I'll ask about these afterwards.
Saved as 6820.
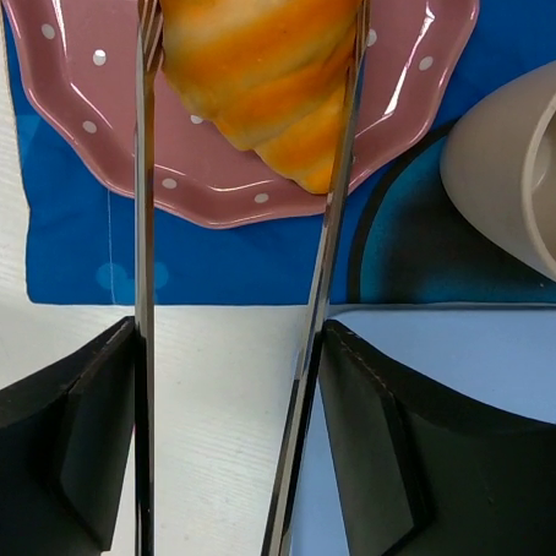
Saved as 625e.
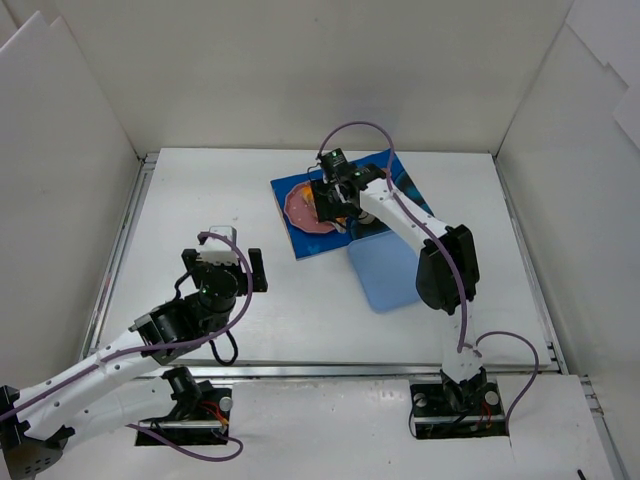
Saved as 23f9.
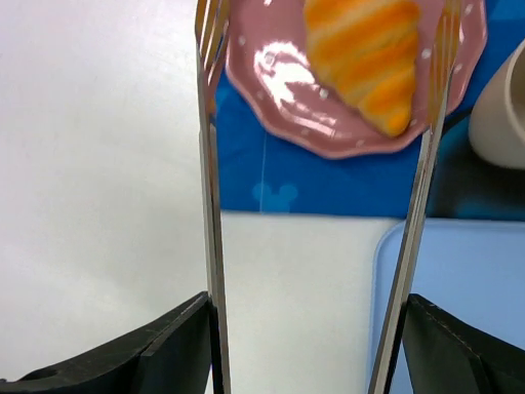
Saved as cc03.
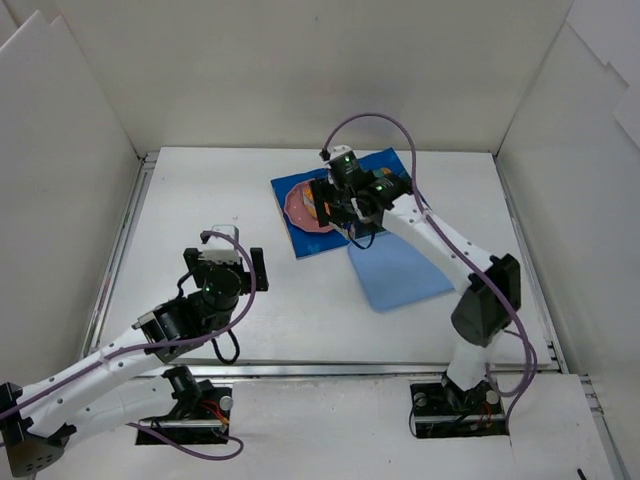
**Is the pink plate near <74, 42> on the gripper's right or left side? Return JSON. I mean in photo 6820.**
{"value": "left"}

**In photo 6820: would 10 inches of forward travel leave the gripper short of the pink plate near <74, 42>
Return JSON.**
{"value": false}

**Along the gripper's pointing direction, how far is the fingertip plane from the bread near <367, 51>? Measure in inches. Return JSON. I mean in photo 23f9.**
{"value_in": 7.3}

